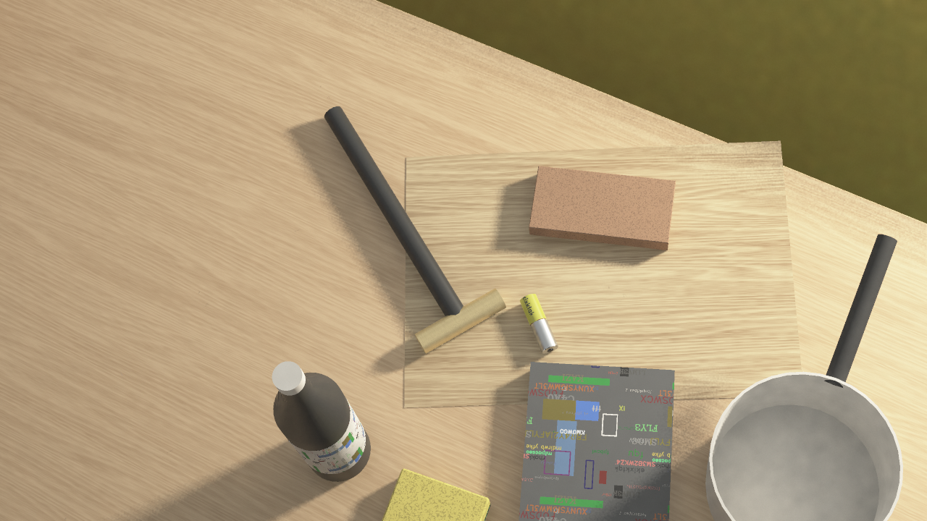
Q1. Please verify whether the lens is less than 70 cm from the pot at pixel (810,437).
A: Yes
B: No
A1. B

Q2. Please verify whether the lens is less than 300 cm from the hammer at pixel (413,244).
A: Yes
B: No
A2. A

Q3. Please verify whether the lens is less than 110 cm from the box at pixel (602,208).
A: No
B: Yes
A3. A

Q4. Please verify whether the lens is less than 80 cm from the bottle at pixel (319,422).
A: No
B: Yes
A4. A

